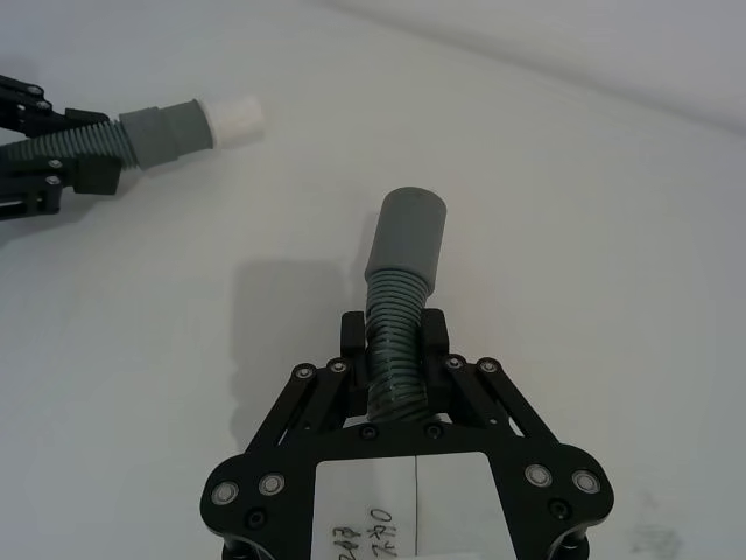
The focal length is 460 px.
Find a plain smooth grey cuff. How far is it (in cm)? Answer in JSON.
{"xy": [408, 231], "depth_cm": 17.2}
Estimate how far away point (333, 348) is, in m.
0.178
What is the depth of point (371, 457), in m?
0.109
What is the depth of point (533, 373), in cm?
17.8
